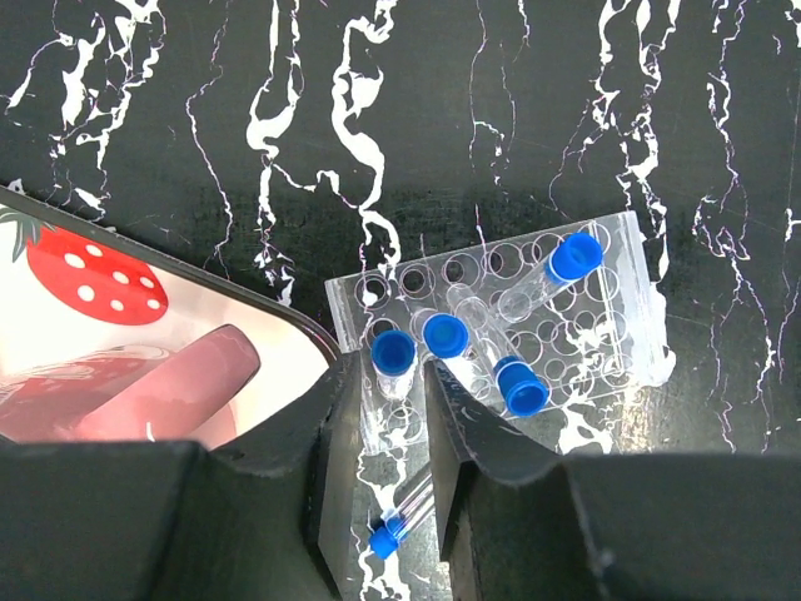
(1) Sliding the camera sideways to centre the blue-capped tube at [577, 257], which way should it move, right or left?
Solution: Right.
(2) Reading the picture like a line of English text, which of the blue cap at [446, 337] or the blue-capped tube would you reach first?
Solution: The blue cap.
